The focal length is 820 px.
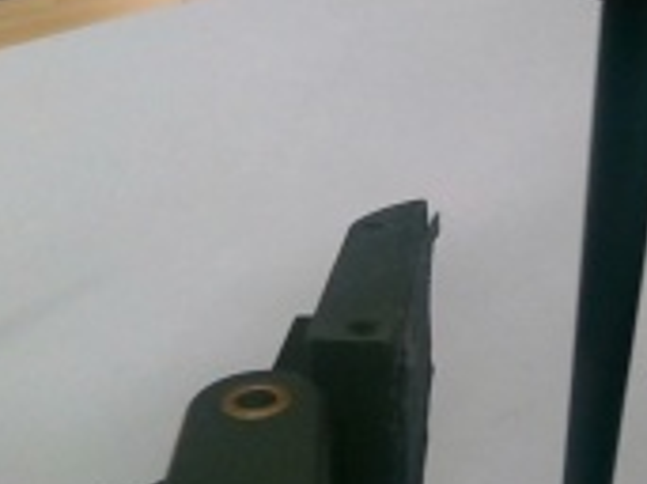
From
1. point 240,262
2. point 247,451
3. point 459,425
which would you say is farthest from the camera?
point 240,262

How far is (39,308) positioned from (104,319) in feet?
0.066

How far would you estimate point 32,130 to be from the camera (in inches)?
13.72

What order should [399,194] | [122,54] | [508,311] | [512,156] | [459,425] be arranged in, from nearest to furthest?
[459,425], [508,311], [399,194], [512,156], [122,54]

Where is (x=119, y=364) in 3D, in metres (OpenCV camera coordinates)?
(-0.056, 0.035, 0.246)

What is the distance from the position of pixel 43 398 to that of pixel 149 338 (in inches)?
1.30

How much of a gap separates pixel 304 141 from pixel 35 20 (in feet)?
0.693

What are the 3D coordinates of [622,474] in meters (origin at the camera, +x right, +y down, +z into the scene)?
(0.080, 0.063, 0.210)

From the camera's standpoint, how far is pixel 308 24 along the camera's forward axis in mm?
437

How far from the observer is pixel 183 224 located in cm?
30.0

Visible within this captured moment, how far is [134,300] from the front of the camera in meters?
0.267

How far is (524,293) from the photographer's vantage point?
27.0 cm

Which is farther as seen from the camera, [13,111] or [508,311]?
[13,111]

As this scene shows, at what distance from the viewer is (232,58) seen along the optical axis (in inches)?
15.86

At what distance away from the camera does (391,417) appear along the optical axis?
0.253 ft

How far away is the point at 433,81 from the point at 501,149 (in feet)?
0.208

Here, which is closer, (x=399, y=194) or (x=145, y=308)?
(x=145, y=308)

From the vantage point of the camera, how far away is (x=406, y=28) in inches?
17.26

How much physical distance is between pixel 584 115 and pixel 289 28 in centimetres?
15.9

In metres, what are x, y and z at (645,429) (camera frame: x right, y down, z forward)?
(0.092, 0.054, 0.223)

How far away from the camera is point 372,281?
3.48 inches

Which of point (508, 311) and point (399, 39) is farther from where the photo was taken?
point (399, 39)
